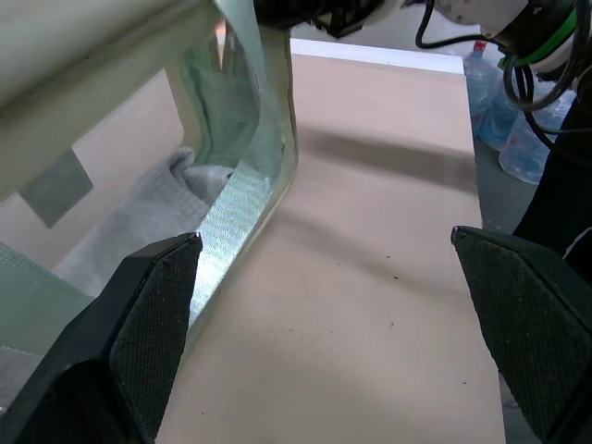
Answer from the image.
nearer to lens (the point at 369,168 / the point at 519,247) ... The point at 519,247
measured distance the point at 355,203 to the point at 573,412 ... 268 mm
3D dist the point at 409,400 to the point at 314,244 ... 129 mm
